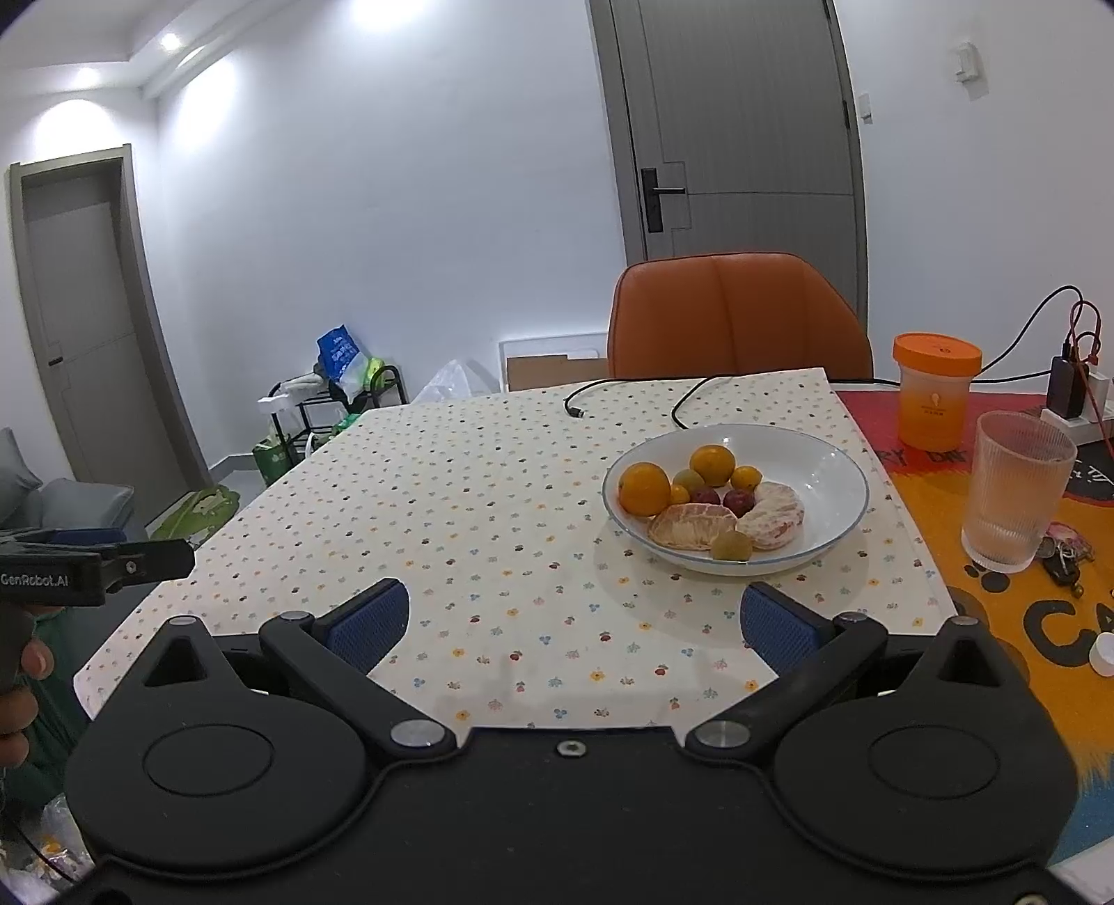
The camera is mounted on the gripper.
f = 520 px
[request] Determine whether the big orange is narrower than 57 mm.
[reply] yep
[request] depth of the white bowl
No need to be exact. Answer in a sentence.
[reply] The white bowl appears at a camera distance of 390 mm.
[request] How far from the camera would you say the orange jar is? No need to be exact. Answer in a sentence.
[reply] From the viewpoint of this photo, the orange jar is 428 mm away.
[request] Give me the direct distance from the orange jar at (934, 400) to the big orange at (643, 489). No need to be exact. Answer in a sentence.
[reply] The Euclidean distance from the orange jar to the big orange measures 324 mm.
